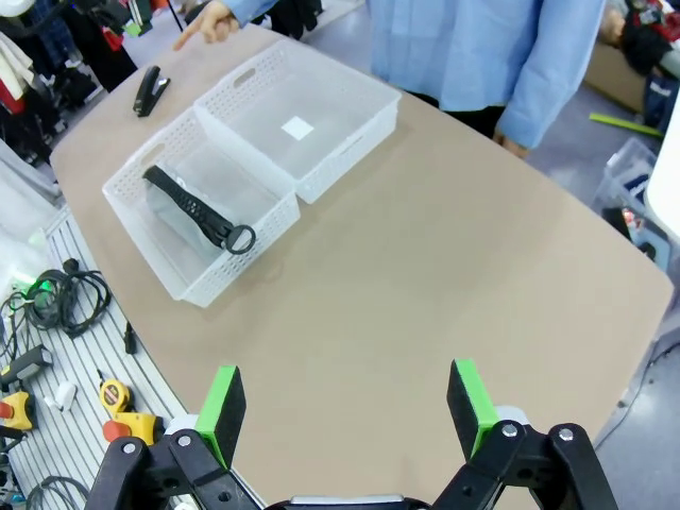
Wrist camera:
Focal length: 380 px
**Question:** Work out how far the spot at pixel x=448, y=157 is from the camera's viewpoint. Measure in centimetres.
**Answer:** Roughly 56.1 cm.

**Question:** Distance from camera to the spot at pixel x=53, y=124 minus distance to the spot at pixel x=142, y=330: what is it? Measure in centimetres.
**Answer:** About 177.0 cm.

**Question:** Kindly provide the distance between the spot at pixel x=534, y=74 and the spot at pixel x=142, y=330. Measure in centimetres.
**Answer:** approx 71.0 cm

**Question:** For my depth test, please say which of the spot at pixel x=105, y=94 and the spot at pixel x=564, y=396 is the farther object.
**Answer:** That would be the spot at pixel x=105, y=94.

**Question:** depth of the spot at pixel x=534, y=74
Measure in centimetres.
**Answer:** It's roughly 48.7 cm from the lens.

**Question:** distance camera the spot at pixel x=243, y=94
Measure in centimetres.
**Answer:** The depth is 65.3 cm.

